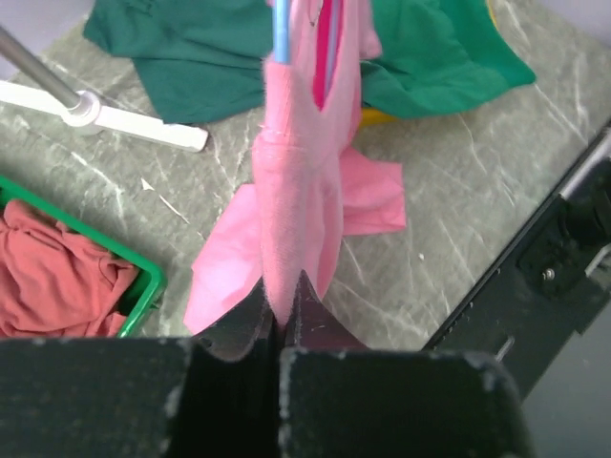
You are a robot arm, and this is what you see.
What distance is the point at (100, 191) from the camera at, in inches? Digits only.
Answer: 20.4
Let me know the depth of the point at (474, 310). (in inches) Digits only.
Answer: 18.3
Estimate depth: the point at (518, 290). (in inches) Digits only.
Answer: 18.4
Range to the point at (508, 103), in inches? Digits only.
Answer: 20.7
